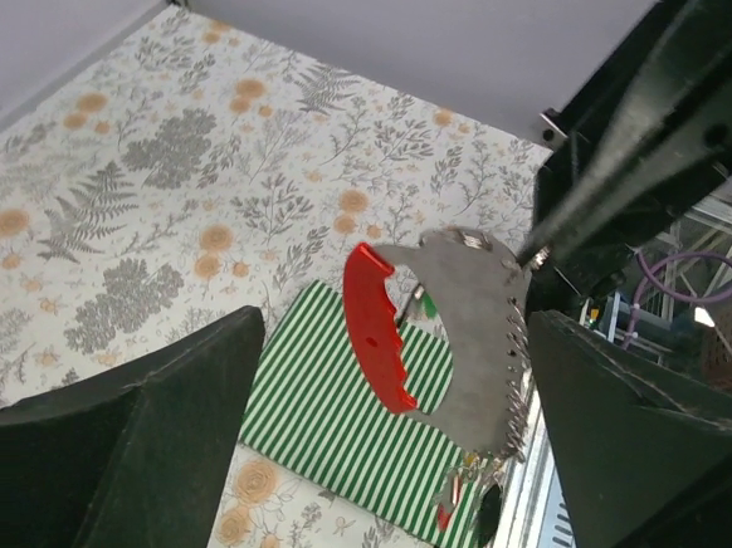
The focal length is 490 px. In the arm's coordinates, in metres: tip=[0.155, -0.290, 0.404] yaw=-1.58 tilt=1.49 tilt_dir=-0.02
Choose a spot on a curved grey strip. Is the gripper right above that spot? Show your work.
Curved grey strip: at (468, 314)
Going straight down, the gripper lands at: (336, 510)
Gap right in the image ≈ 0.032 m
Gap up in the image ≈ 0.017 m
Image right, in the arm's axes = (cos(yaw), sin(yaw)) = (cos(-1.58), sin(-1.58)) = (-0.009, -1.000)
Image up, in the arm's axes = (-sin(yaw), cos(yaw)) = (1.000, -0.009)
Move = gap right × image right + gap up × image up = 0.032 × (-0.009, -1.000) + 0.017 × (1.000, -0.009) = (0.017, -0.032) m
New position = tip + move = (0.155, -0.290) + (0.017, -0.032) = (0.172, -0.322) m
Length of the move = √(0.017² + (-0.032)²) = 0.036 m
Lined up (within 0.02 m)? 0.036 ≥ 0.02, so no
